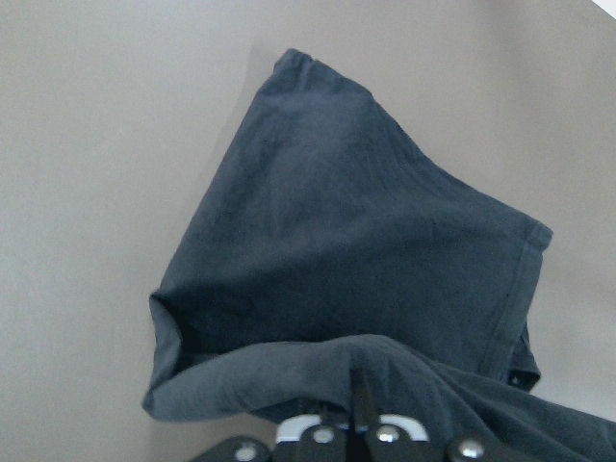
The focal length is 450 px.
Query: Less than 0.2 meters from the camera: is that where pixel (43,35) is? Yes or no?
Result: No
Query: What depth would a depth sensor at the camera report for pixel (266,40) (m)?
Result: 0.386
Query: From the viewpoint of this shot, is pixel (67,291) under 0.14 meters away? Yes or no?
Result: No
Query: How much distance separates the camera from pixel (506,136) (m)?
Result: 0.484
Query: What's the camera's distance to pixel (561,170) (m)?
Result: 0.511
